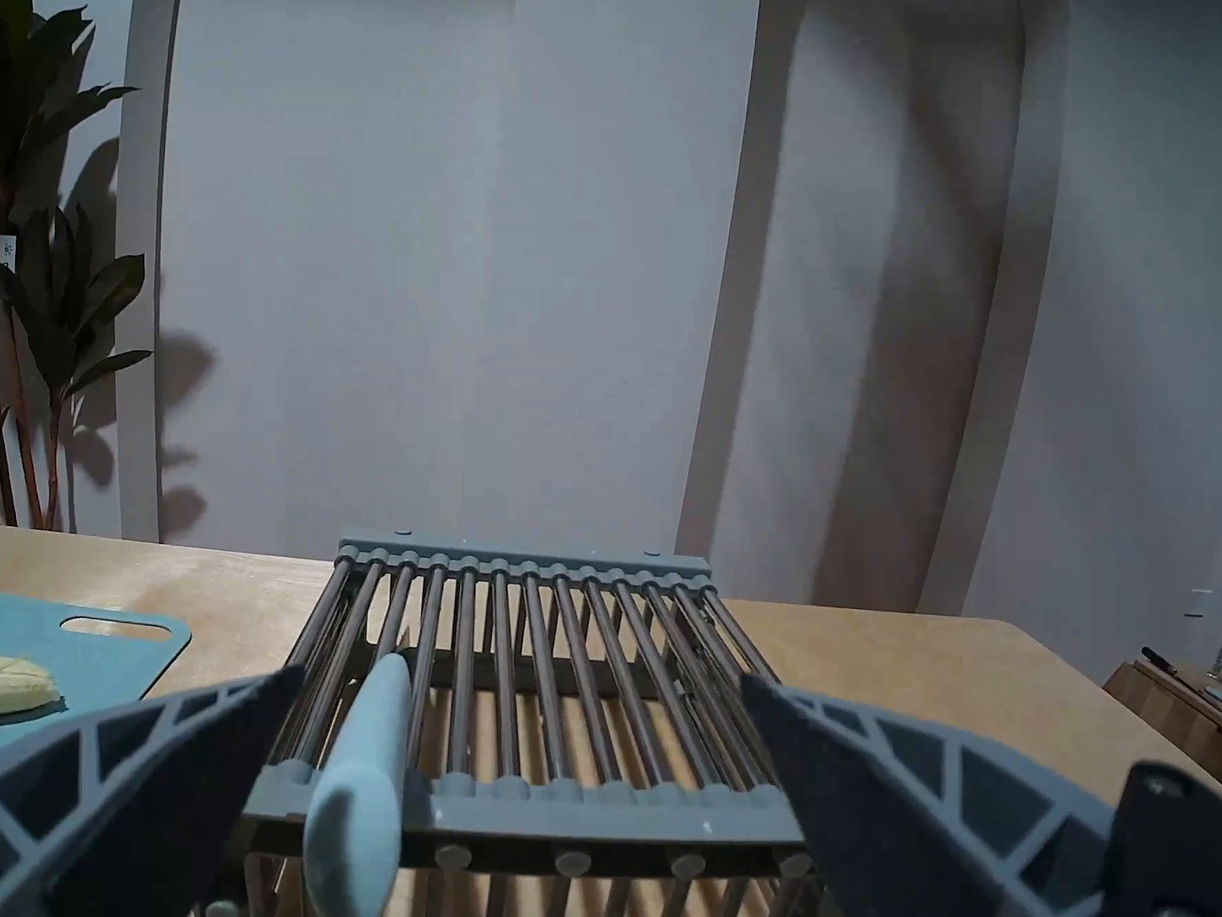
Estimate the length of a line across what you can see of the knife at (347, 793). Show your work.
Real size ≈ 1.8 cm
Edges: (313, 790), (402, 798)
Size in pixels = √((402 - 313)² + (798 - 790)²) = 89 px
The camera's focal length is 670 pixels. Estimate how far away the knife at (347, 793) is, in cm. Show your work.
Depth = focal length × real size / size in pixels = 670 × 1.8 / 89 = 13.6 cm
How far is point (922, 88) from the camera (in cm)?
146.7
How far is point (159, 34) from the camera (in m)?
1.328
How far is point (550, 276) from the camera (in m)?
1.394
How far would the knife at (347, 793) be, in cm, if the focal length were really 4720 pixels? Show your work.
Depth = focal length × real size / size in pixels = 4720 × 1.8 / 89 = 95.5 cm
